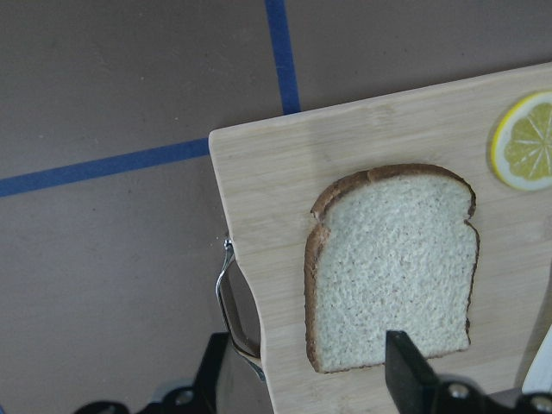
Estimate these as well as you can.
Prompt: The point at (160, 40) — depth in cm?
Response: 20.5 centimeters

Prompt: Am I right that the point at (493, 201) is closer to the camera than the point at (12, 121), or not?
Response: No

Prompt: I'm trying to tell which is farther from the camera, the point at (365, 186) or the point at (155, 400).
Response: The point at (155, 400)

Prompt: Distance between the point at (146, 223) and the point at (160, 40) please
Use cm.
Response: 10.4 centimeters

Prompt: The point at (155, 400) is how far from the point at (12, 121) in cm?
Response: 21.0 centimeters

